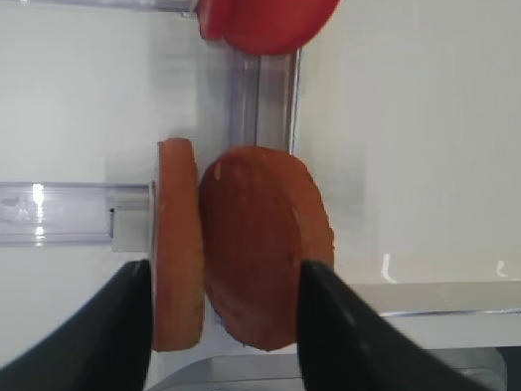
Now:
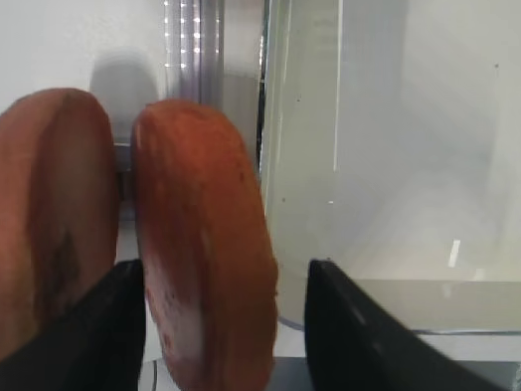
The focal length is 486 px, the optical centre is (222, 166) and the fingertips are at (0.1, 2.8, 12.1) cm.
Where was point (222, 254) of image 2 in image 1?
[305, 221]
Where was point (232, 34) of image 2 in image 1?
[262, 128]
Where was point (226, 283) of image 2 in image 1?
[309, 237]
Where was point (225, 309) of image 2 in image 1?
[310, 253]
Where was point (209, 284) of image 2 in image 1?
[300, 238]
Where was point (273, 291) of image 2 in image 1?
[332, 245]
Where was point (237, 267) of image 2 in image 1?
[314, 229]
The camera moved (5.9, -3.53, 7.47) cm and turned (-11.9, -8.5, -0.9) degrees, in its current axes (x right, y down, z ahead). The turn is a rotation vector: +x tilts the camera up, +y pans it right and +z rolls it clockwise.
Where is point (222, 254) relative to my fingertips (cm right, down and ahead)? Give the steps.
Match in image 1: (305, 221)
Lens distortion: small
With the camera's turn undone = (305, 221) rotated by (11.9, 8.5, 0.9) degrees = (382, 122)
Parallax in x = 382 - 222 = 160 px
Pixels from centre = 382 - 222 = 160 px
Depth = (focal length * move right - pixels from centre * move ahead) / parallax = (486 * 5.9 - 160 * 7.47) / 160 = (2867.4 - 1195.2) / 160 = 1672.2 / 160 = 10.5 cm
Right of the camera = (x - centre x) * depth / focal length = (222 - 222) * 10.5 / 486 = 0.0 cm
Down from the camera = (y - centre y) * depth / focal length = (254 - 166) * 10.5 / 486 = 1.9 cm
From the fingertips = (right, down, depth) - fingertips = (0.0, 1.9, 10.5) - (0.1, 2.8, 12.1) = (-0.1, -0.9, -1.6) cm
Between the fingers? maybe
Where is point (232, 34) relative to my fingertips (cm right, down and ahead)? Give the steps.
Match in image 1: (262, 128)
Lens distortion: small
With the camera's turn undone = (262, 128) rotated by (11.9, 8.5, 0.9) degrees = (341, 22)
Parallax in x = 341 - 232 = 109 px
Pixels from centre = 341 - 222 = 119 px
Depth = (focal length * move right - pixels from centre * move ahead) / parallax = (486 * 5.9 - 119 * 7.47) / 109 = (2867.4 - 888.93) / 109 = 1978.47 / 109 = 18.2 cm
Right of the camera = (x - centre x) * depth / focal length = (232 - 222) * 18.2 / 486 = 0.4 cm
Down from the camera = (y - centre y) * depth / focal length = (34 - 166) * 18.2 / 486 = -4.9 cm
From the fingertips = (right, down, depth) - fingertips = (0.4, -4.9, 18.2) - (0.1, 2.8, 12.1) = (0.3, -7.7, 6.1) cm
Between the fingers? no
